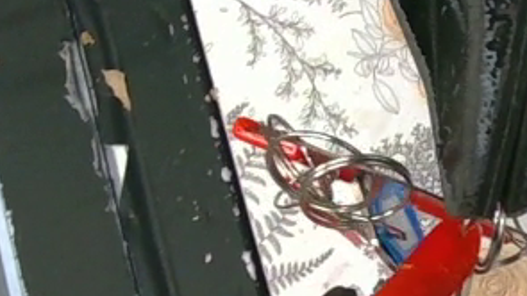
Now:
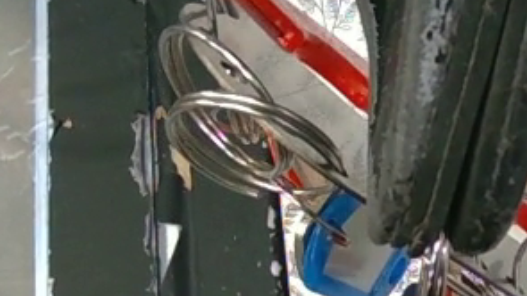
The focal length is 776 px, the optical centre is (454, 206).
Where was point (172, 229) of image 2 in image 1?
[119, 149]
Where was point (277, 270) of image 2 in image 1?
[228, 175]
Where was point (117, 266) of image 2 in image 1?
[71, 191]
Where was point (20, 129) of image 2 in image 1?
out of view
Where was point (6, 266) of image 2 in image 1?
out of view
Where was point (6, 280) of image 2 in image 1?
out of view
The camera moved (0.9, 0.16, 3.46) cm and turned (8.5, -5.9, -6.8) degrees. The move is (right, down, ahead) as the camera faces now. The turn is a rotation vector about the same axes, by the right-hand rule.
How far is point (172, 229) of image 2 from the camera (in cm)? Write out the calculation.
Same point in image 1: (119, 149)
Lens distortion: small
With the camera's turn undone = (119, 149) rotated by (-8.5, 5.9, 6.8) degrees = (213, 231)
Parallax in x = 213 - 172 = 41 px
Pixels from centre = 213 - 454 = -241 px
Depth = (focal length * move right - pixels from centre * move ahead) / parallax = (776 * 0.9 - (-241) * 3.46) / 41 = (698.4 - (-833.86)) / 41 = 1532.26 / 41 = 37.4 cm
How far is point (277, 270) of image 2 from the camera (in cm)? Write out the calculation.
Same point in image 1: (228, 175)
Lens distortion: small
With the camera's turn undone = (228, 175) rotated by (-8.5, 5.9, 6.8) degrees = (310, 268)
Parallax in x = 310 - 277 = 33 px
Pixels from centre = 310 - 454 = -144 px
Depth = (focal length * move right - pixels from centre * move ahead) / parallax = (776 * 0.9 - (-144) * 3.46) / 33 = (698.4 - (-498.24)) / 33 = 1196.64 / 33 = 36.3 cm
